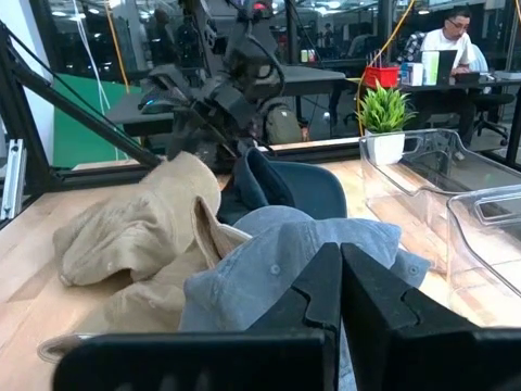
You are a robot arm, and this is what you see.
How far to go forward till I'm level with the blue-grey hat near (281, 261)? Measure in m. 0.132m
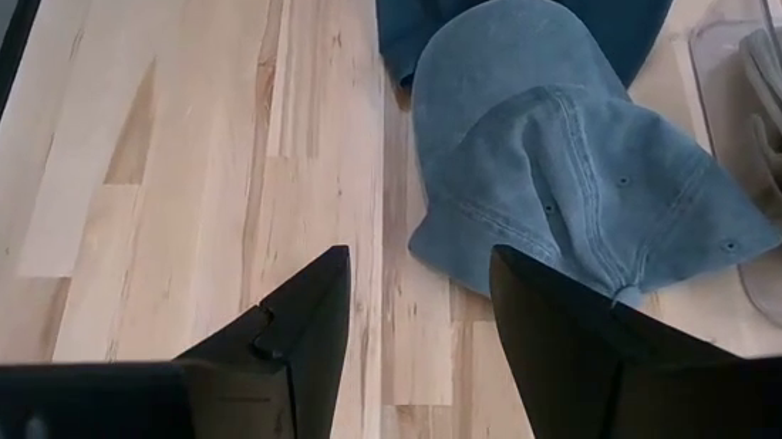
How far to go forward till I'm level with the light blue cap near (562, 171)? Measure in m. 0.161m
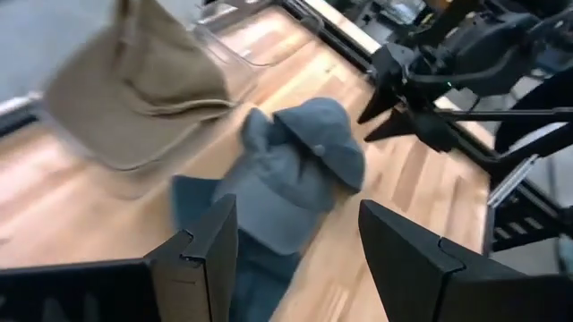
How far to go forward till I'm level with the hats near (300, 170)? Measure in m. 0.331m
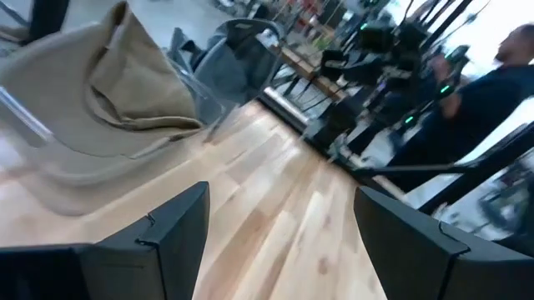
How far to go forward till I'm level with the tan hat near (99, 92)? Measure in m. 0.260m
